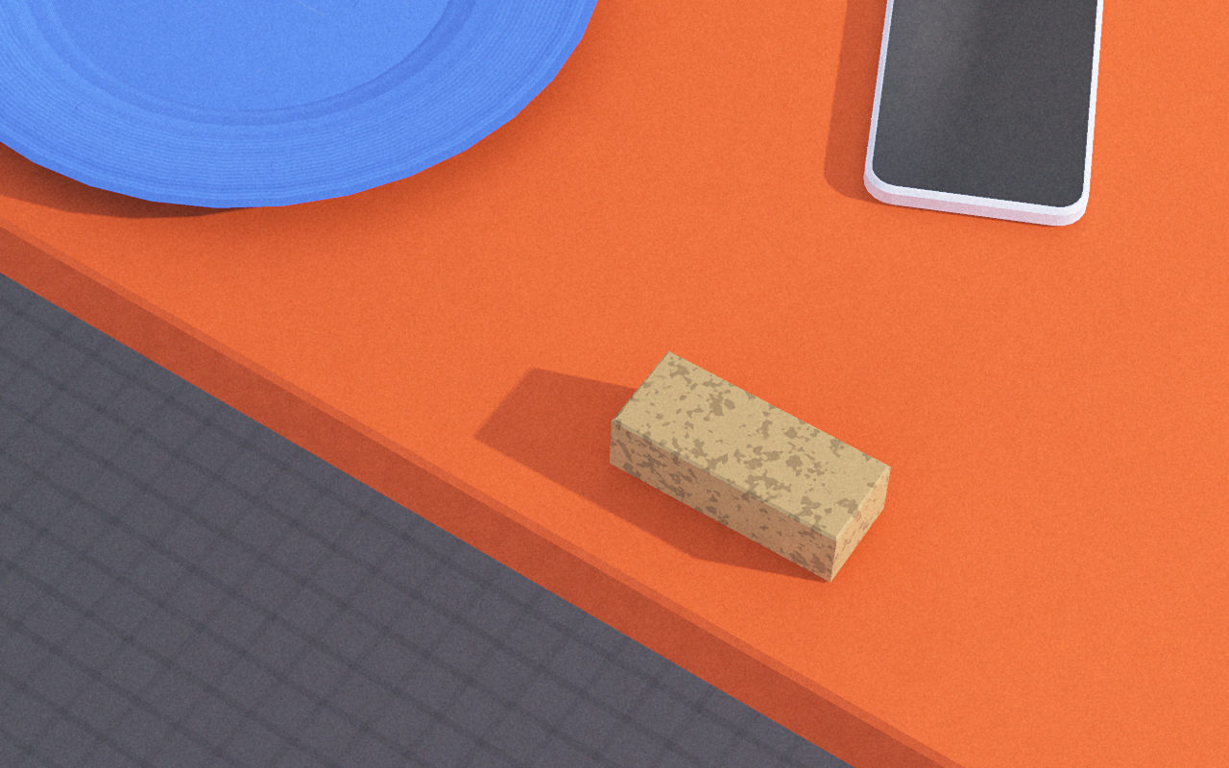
How much larger is the depth of the surface at (90, 643) than that of the surface at (995, 281)?
98.7 cm

How much larger is the depth of the surface at (504, 566) than that of the box at pixel (749, 465)?
110.1 cm

The surface at (402, 126) vs the surface at (209, 685): is the first one nearer the camera? Write 1 for yes and 0 for no.
1

